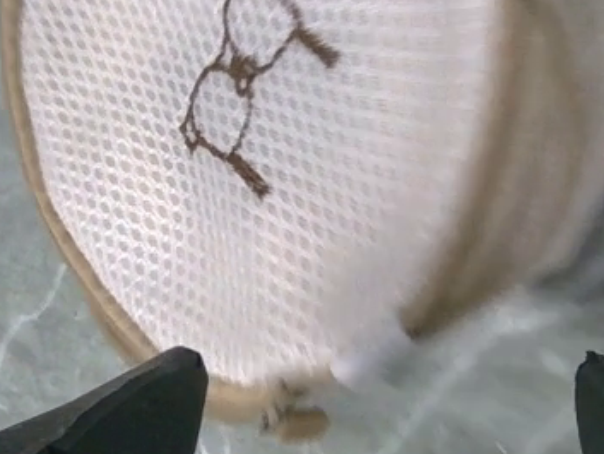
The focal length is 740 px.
Q1. Guess how far the laundry bag at (x=276, y=101) is from the lens. In meters, please. Number only.
A1. 0.184

Q2. Distance between point (x=166, y=340) and the laundry bag at (x=276, y=101) please
In meters, please. Number only.
A2. 0.071

Q3. Give the 3D distance separating point (x=432, y=427) and point (x=207, y=324). In meters, please. Number only.
A3. 0.070

Q4. Which of these two is further from the camera: point (x=555, y=4), point (x=166, y=340)?
A4. point (x=166, y=340)

Q5. Point (x=370, y=238) and point (x=365, y=389): which of them is farther from the lens?
A5. point (x=365, y=389)

Q6. From this vantage point, how far off is point (x=432, y=427)? In meters, please. Number only.
A6. 0.207

Q7. Is the distance from the camera to point (x=207, y=324) greater than the distance to point (x=148, y=449)? Answer yes or no.
A7. Yes.

